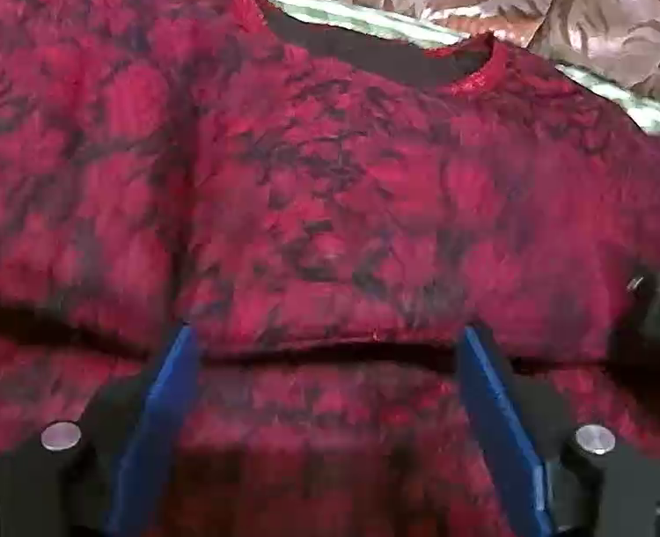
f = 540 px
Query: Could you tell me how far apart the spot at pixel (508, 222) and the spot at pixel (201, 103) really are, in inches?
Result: 4.7
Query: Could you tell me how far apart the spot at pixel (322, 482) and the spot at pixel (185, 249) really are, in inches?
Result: 3.0
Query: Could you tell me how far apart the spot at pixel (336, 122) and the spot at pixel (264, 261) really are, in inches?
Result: 2.4
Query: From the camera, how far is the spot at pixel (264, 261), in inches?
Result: 6.0
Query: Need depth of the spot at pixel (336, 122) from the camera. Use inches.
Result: 7.2
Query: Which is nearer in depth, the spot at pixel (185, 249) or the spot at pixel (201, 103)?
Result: spot at pixel (185, 249)
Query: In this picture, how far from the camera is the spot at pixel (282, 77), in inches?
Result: 7.4
